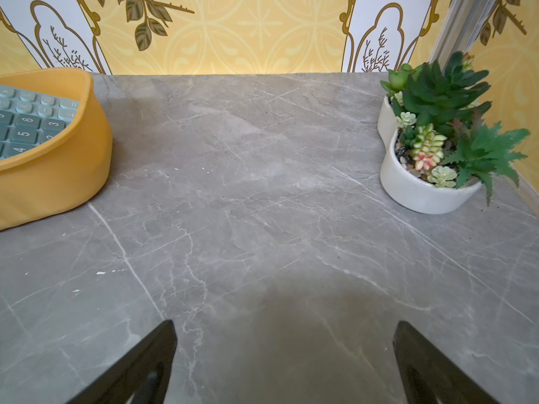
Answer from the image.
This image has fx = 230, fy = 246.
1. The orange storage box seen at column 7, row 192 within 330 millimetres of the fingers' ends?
yes
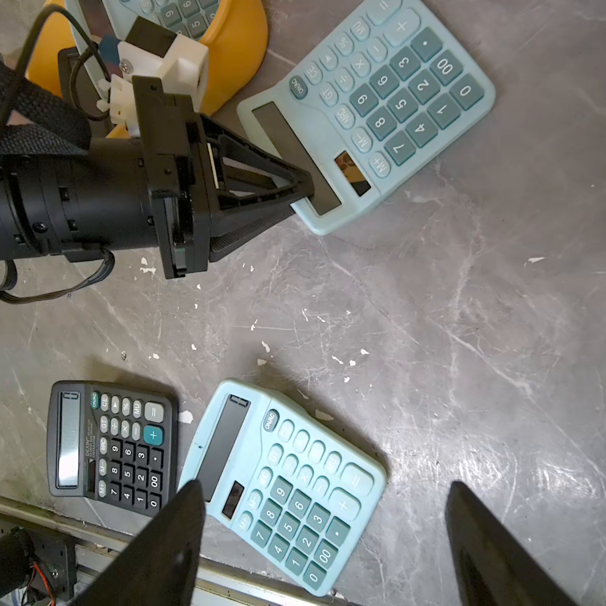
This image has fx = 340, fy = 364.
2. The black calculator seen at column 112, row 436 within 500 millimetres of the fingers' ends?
yes
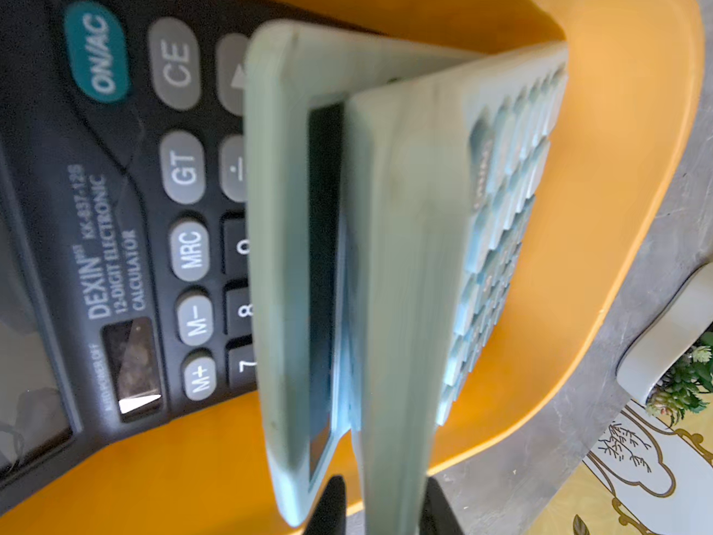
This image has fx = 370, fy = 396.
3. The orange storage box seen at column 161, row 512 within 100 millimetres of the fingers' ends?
yes
